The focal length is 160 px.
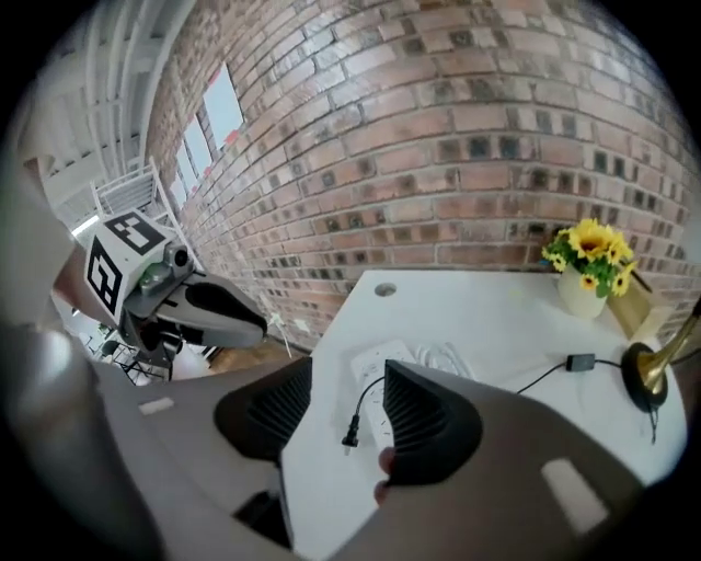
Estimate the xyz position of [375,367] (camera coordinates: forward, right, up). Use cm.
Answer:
(25.4, 4.2, -14.8)

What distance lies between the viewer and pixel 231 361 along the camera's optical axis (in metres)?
1.394

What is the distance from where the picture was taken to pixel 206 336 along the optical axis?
118mm

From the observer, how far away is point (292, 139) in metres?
0.367

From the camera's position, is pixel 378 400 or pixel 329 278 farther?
pixel 329 278

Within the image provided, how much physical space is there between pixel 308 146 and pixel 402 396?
1.734 ft

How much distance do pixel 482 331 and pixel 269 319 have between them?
1.273 metres

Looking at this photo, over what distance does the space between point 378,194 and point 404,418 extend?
0.421m

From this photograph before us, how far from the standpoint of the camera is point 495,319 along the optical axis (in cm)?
24.8

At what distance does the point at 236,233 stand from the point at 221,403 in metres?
0.924

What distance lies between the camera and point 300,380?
80 mm

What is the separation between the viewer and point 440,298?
0.339m

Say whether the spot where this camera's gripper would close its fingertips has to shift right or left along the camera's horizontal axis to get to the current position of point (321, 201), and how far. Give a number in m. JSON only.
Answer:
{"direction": "left", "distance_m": 0.077}

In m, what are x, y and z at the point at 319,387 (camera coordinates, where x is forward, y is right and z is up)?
(0.247, -0.052, -0.184)

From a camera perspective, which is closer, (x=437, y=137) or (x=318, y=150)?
(x=437, y=137)

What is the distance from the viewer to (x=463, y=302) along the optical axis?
307 millimetres

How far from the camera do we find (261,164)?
450mm

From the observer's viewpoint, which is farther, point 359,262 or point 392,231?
point 359,262

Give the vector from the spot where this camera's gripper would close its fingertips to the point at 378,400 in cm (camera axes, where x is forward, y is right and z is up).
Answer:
(10.0, 4.8, -12.5)

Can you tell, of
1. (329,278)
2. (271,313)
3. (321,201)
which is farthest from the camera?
(271,313)

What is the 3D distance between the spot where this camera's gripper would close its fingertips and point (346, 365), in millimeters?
194

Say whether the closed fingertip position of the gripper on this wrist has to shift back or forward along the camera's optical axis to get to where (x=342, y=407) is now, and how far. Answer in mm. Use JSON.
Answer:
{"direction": "forward", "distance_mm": 105}

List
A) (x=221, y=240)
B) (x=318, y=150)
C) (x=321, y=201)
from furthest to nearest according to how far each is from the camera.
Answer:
1. (x=221, y=240)
2. (x=321, y=201)
3. (x=318, y=150)

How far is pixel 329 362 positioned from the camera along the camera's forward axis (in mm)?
287

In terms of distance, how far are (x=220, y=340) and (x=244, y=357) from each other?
1738mm

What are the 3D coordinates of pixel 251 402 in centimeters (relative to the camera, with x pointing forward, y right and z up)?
(4.4, -3.4, -4.3)

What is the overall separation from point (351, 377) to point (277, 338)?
1.321 m
